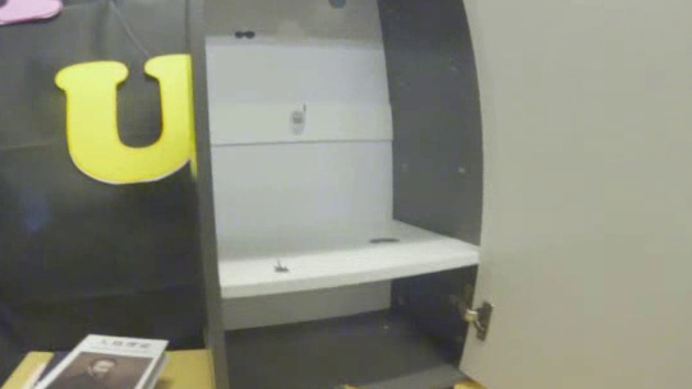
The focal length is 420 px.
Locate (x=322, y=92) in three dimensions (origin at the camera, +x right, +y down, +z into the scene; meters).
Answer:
(-0.037, -0.217, 0.746)

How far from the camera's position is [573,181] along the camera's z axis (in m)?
0.395

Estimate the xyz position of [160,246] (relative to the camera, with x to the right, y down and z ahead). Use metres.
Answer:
(-0.408, 0.133, 0.828)

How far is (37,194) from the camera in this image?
702mm

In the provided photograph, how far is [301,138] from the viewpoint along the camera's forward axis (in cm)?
73.6

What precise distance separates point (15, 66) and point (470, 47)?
95.1 centimetres

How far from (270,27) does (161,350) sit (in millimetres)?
719

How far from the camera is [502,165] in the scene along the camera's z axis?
0.506 meters

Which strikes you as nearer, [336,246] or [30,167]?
[336,246]

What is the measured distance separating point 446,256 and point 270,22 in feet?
1.831

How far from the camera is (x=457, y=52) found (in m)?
0.568

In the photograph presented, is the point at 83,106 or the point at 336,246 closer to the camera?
the point at 336,246

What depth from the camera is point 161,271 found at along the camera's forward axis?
832 mm

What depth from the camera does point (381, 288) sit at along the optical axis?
31.08 inches

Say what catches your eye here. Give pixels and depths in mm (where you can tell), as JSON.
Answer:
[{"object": "cabinet door", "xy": [607, 152]}, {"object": "bare white shelf", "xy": [345, 260], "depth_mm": 518}, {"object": "book", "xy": [93, 373], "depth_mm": 519}]

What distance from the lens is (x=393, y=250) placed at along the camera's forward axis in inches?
22.41

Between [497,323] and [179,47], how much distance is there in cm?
90.8

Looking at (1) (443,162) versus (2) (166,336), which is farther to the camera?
(2) (166,336)
